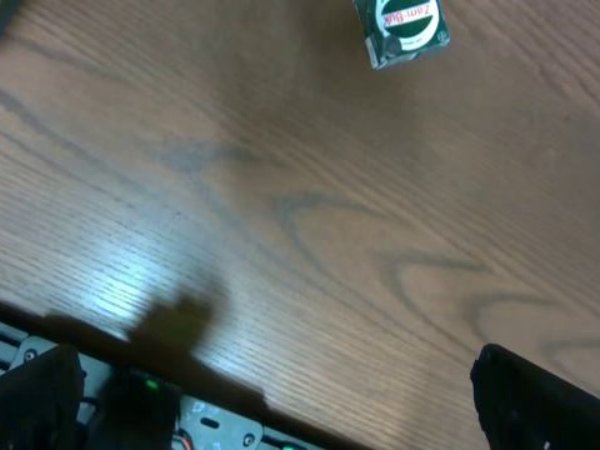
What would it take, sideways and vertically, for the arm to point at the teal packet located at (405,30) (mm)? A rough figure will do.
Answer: 106 to the right; 70 up
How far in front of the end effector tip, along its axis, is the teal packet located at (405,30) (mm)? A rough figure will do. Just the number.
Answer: 288
